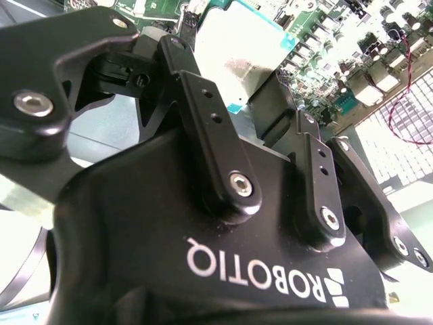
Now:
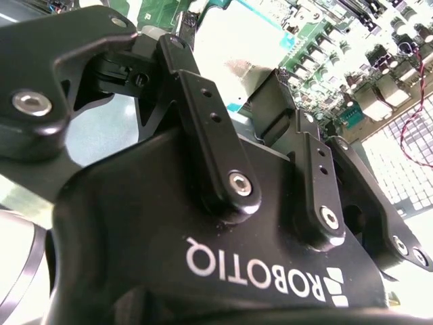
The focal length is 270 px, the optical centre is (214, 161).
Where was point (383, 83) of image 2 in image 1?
[375, 70]
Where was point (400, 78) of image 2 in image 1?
[390, 65]
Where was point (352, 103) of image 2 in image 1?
[345, 89]
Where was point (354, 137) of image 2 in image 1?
[347, 123]
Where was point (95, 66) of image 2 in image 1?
on the gripper
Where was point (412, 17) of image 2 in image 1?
[400, 5]
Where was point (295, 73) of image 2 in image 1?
[292, 60]
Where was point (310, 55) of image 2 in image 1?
[305, 43]
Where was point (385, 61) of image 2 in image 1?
[375, 48]
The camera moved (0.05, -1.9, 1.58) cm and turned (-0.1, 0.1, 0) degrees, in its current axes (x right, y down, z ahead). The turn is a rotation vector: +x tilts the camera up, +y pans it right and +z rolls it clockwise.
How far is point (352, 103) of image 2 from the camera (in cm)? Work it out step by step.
In image 1: (345, 89)
Lens distortion: small
Without the rotation = (345, 89) rotated by (0.1, -0.1, 0) degrees = (344, 89)
Parallax in y = 89 - 103 = -14 px
Pixels from centre = 89 - 161 = -72 px
Depth = (focal length · move down - pixels from centre · move ahead) / parallax = (270 · (-1.9) - (-72) · 1.58) / (-14) = (-513 - (-113.76)) / (-14) = -399.24 / (-14) = 28.5 cm
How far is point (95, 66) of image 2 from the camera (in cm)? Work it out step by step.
In image 1: it moves with the camera, so can't triangulate
Estimated depth ≈ 10.8 cm
